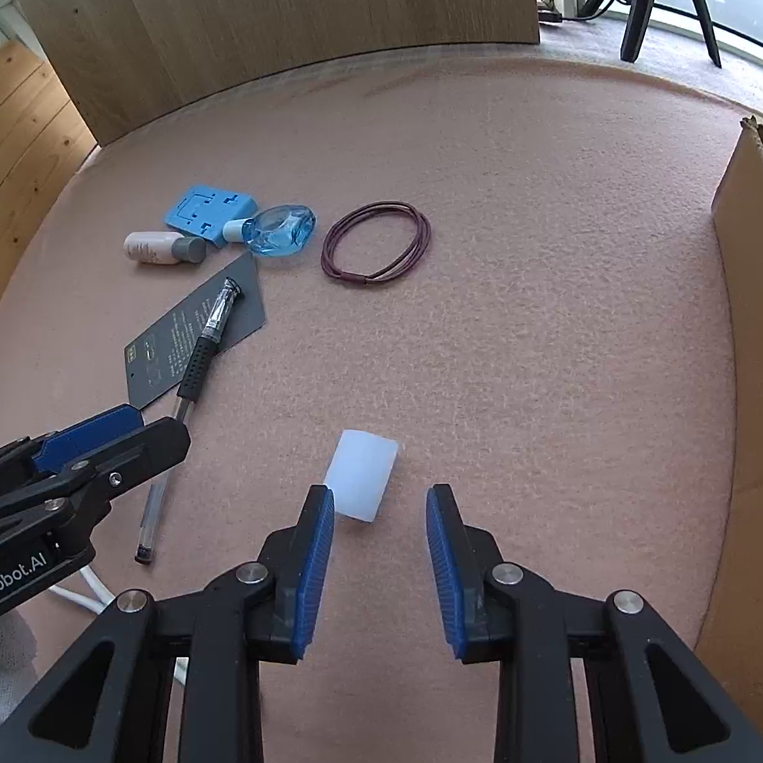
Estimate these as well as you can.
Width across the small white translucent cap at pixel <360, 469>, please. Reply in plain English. About 2.1cm, judging by the image.
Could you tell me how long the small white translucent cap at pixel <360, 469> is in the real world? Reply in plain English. Roughly 3.0cm at its longest.
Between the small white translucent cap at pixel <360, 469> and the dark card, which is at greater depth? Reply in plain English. The dark card is the more distant one.
